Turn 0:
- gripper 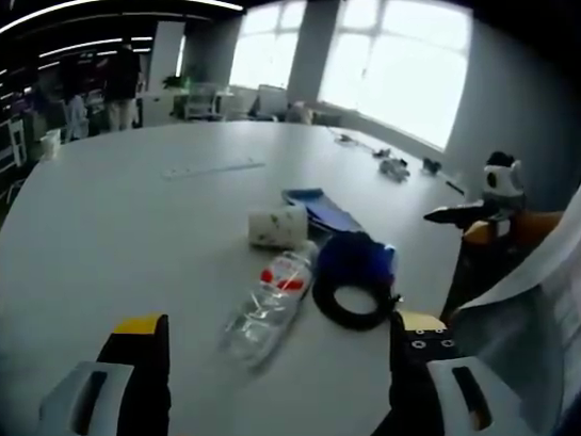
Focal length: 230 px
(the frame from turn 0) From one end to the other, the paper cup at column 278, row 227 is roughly 8.3 centimeters.
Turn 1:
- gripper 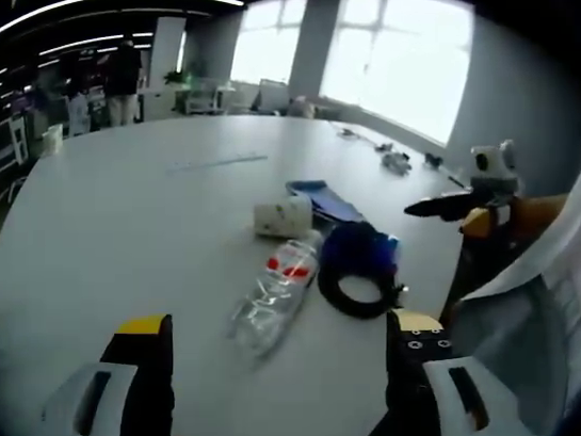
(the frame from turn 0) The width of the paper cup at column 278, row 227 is 5.8 centimeters.
